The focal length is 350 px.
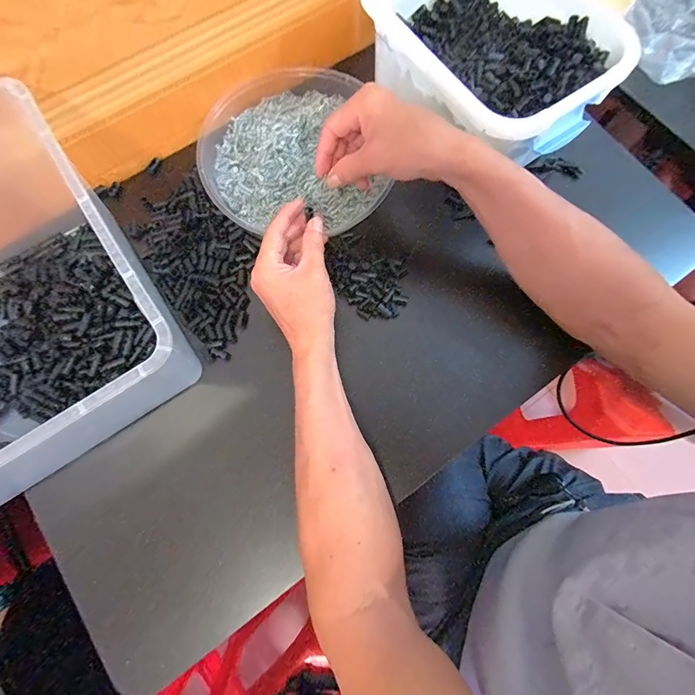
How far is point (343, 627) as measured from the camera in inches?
9.98

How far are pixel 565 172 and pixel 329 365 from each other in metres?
0.40

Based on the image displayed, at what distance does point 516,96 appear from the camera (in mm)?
365

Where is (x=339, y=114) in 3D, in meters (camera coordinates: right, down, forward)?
(-0.007, -0.209, 0.313)

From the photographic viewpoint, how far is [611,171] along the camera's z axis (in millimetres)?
443

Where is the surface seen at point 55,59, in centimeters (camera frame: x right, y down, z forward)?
(-26.1, -25.7, 31.1)

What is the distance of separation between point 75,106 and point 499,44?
0.45m

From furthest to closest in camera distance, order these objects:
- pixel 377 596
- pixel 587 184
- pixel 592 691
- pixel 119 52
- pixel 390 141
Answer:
pixel 587 184 > pixel 119 52 > pixel 390 141 > pixel 377 596 > pixel 592 691

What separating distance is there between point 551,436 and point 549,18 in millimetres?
824

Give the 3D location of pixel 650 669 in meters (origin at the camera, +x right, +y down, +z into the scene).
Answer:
(0.169, 0.180, 0.194)

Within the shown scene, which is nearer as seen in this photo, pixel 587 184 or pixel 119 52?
pixel 119 52

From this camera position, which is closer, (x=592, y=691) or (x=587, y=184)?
(x=592, y=691)

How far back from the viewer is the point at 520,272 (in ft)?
1.17

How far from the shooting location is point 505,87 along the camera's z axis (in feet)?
1.20

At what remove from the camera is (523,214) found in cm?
31.5

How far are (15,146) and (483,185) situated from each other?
48.1cm

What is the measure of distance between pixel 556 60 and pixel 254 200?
0.35 meters

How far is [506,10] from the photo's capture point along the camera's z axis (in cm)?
41.3

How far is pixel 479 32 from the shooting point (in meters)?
0.41

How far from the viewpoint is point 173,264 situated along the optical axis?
39.9 cm

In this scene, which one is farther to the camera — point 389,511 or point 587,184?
point 587,184

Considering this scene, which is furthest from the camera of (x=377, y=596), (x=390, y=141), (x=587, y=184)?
(x=587, y=184)

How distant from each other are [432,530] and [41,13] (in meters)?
0.66
